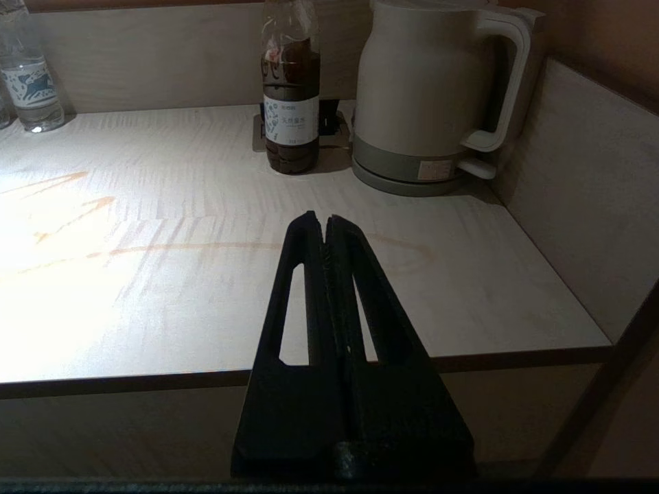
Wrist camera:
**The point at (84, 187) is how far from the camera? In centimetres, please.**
51.4 cm

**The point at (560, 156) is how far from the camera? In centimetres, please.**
40.4 cm

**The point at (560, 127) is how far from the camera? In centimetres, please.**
40.0 cm

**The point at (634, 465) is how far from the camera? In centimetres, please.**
37.3 cm

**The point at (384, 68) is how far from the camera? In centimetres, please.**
45.2 cm

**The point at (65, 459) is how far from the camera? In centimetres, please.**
36.4 cm

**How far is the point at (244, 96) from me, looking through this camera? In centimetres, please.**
71.7 cm

